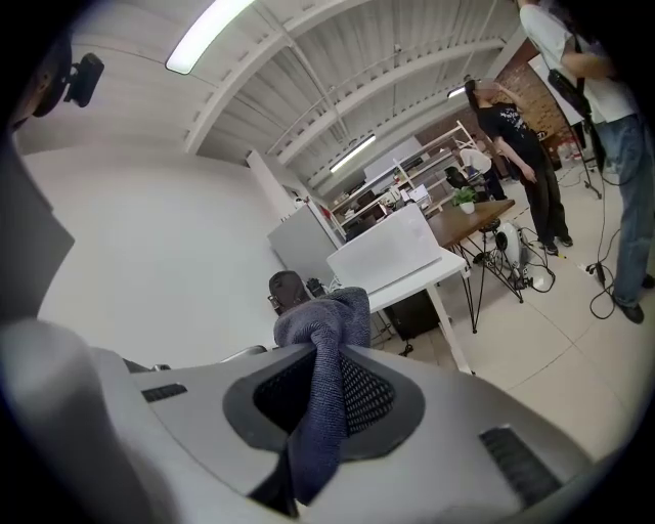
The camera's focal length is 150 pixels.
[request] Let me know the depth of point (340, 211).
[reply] 12.6 ft
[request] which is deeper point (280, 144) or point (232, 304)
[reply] point (280, 144)
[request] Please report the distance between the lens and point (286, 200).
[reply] 6.2 ft
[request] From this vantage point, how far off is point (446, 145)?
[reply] 9.3 ft
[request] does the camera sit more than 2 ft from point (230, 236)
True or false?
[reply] true
